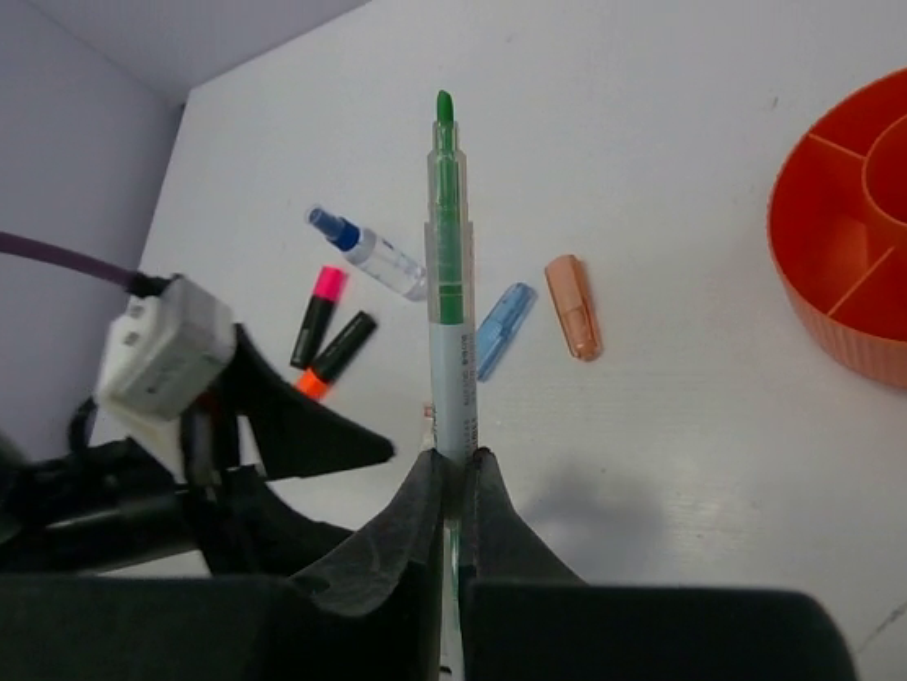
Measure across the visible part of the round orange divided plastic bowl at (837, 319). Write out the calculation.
Physical size ≈ 15.0 cm
Edge pixels: (879, 80), (879, 381)
Apparent size = 381 - 80 = 301 px
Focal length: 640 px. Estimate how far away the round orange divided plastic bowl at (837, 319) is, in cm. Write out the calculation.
Distance = focal length * physical size / apparent size = 640 * 15.0 / 301 = 31.9 cm
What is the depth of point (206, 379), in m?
0.244
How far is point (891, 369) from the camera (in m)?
0.310
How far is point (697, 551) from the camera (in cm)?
38.7
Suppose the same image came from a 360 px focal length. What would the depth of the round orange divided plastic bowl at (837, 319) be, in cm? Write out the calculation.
Distance = focal length * physical size / apparent size = 360 * 15.0 / 301 = 17.9 cm
